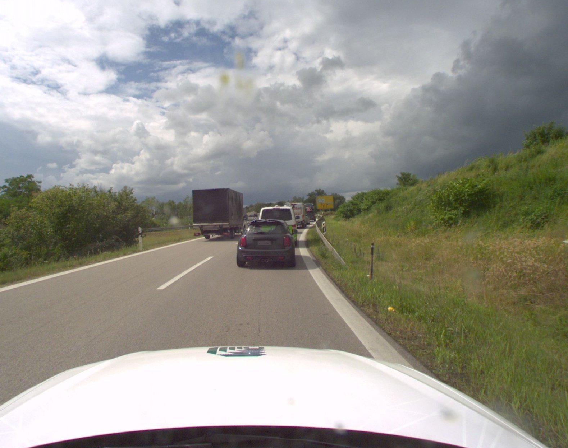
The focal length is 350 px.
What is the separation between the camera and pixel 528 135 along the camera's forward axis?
45154 mm

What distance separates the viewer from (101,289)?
7072mm

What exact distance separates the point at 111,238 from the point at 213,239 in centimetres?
680

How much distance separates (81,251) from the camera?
1867 cm

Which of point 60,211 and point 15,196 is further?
point 15,196

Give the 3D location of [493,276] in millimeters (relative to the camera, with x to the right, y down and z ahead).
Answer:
(4276, 1076, 8145)

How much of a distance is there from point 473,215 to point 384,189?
135 ft

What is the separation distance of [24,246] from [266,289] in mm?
15590

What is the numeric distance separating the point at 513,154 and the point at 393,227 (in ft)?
43.2

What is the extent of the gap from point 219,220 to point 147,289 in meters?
13.8

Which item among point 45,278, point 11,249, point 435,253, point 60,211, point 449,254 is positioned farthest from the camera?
point 60,211

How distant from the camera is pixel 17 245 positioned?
17249 millimetres

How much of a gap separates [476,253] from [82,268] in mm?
10879

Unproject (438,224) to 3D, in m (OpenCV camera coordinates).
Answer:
(7.69, 0.03, 19.42)

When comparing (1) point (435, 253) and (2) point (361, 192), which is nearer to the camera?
(1) point (435, 253)

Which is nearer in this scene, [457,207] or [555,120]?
[457,207]

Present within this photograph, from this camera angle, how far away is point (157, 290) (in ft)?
22.8

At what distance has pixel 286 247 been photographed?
33.1ft

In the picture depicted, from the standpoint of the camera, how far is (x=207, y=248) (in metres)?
16.4

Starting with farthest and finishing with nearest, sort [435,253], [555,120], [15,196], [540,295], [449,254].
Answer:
[15,196] > [555,120] > [435,253] > [449,254] > [540,295]

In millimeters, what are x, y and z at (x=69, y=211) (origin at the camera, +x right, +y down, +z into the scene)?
(-12425, -680, 18409)

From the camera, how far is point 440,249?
37.0ft

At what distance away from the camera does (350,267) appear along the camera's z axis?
9.17m
